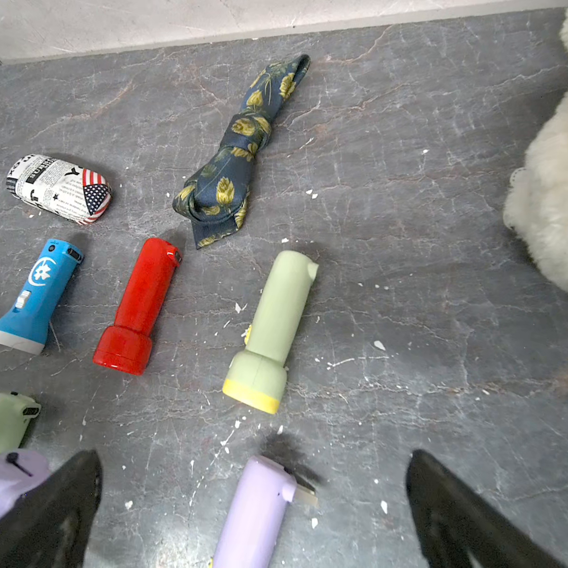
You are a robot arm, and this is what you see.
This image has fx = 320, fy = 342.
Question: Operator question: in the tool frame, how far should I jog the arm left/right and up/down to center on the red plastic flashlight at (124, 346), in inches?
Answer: Left: 4.6 inches, down: 3.1 inches.

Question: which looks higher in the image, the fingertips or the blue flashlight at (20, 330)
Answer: The blue flashlight at (20, 330).

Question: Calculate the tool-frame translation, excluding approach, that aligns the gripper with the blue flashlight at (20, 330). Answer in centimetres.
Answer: Left: 23.5 centimetres, down: 8.9 centimetres.

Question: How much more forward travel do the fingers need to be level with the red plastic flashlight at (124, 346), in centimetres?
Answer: About 15.9 centimetres.

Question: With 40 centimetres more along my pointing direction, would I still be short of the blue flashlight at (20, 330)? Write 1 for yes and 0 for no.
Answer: 0

